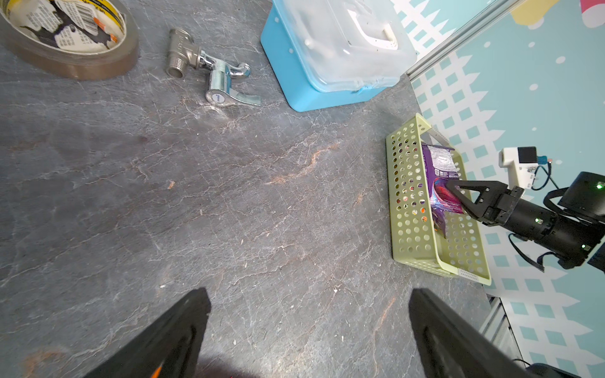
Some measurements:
which way to nudge the arm for the tape roll near column 83, row 66, left or right left
Is the fingertip distance to the metal valve near column 186, row 54 shorter than 40cm? yes
What is the forward (approach-axis) distance from the jaw tips to the tape roll near column 83, row 66? Report lengths in centimetres. No need to be exact. approx. 15cm
Up or down in the image to point at the tape roll near column 83, row 66? up
